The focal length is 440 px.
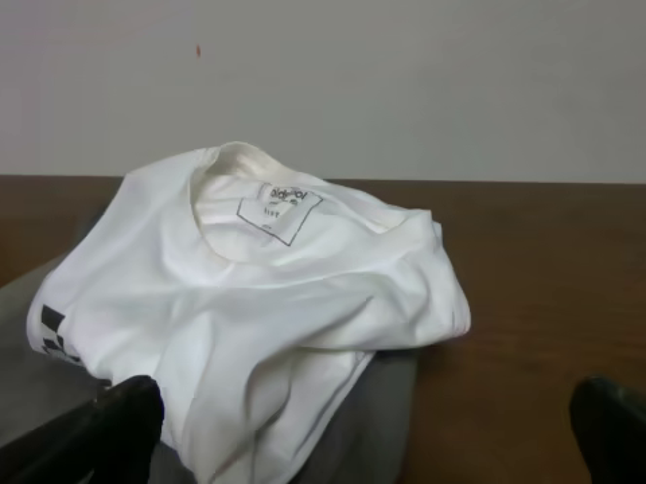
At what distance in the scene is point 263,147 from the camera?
598mm

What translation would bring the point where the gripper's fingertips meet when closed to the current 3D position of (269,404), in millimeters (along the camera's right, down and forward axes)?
(-32, 36, 97)

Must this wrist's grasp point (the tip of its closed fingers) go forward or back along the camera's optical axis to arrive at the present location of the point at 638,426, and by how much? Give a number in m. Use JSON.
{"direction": "back", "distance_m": 0.027}

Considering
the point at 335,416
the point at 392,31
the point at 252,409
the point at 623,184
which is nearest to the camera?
the point at 252,409

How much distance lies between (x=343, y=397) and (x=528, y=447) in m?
0.14

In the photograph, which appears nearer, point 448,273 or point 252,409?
point 252,409

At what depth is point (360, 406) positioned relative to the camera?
0.762ft

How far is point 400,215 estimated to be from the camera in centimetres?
28.4

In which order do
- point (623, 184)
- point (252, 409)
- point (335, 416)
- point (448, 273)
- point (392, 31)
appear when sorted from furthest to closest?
point (623, 184) > point (392, 31) > point (448, 273) > point (335, 416) > point (252, 409)

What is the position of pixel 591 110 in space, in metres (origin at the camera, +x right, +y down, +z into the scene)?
(0.353, -0.173, 0.538)

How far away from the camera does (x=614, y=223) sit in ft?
1.62

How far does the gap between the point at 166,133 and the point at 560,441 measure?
1.833 ft

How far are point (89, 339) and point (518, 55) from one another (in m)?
0.53

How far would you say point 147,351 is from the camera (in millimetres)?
205

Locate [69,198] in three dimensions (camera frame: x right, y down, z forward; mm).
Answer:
(-316, -55, 582)

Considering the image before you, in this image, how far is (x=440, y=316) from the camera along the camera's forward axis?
0.789 ft

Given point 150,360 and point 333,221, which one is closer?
point 150,360

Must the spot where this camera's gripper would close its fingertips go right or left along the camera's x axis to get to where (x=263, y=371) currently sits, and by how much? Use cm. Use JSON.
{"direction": "left", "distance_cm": 3.4}

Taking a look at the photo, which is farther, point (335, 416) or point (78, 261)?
point (78, 261)

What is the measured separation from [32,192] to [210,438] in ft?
1.81

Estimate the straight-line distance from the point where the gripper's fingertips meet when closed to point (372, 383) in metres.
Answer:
0.15

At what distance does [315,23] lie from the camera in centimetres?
51.3

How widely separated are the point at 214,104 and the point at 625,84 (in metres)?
0.53

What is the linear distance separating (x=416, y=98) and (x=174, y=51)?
0.30 meters

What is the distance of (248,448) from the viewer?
0.592ft

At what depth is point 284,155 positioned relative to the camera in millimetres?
602

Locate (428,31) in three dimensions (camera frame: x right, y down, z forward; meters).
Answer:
(0.126, -0.250, 0.506)
